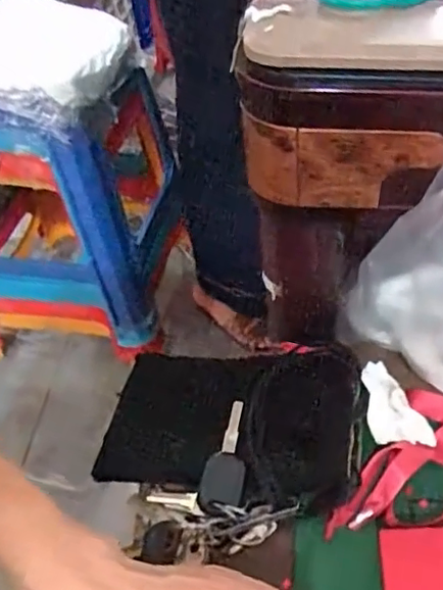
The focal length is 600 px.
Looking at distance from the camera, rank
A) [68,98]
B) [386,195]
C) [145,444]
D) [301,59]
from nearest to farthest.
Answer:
[301,59], [386,195], [145,444], [68,98]

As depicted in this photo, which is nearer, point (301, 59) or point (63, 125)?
point (301, 59)

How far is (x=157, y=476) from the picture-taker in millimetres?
474

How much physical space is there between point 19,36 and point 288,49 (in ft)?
2.175

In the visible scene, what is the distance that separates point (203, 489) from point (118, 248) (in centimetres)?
61.7

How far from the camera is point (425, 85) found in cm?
35.1

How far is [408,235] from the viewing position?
0.377 m

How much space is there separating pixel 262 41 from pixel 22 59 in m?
0.600

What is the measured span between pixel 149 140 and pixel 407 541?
0.878m

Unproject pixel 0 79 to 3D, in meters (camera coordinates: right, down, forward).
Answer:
(-0.295, -0.297, 0.865)

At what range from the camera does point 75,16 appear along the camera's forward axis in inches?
35.26

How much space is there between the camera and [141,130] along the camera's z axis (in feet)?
3.567

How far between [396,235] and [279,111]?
0.112 meters

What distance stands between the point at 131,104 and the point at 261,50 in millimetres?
716

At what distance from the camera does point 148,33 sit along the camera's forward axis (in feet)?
6.138

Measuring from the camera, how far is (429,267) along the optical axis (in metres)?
0.384

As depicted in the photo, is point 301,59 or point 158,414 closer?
point 301,59

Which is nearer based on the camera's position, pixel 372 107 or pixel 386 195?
pixel 372 107

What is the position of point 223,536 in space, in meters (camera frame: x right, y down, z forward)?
(0.004, 0.161, 0.422)

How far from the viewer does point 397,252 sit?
401 mm

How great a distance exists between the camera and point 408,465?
0.427 meters

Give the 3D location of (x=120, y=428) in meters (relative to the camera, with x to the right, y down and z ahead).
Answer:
(-0.073, 0.101, 0.490)

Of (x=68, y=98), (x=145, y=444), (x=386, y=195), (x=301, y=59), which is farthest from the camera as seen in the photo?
(x=68, y=98)
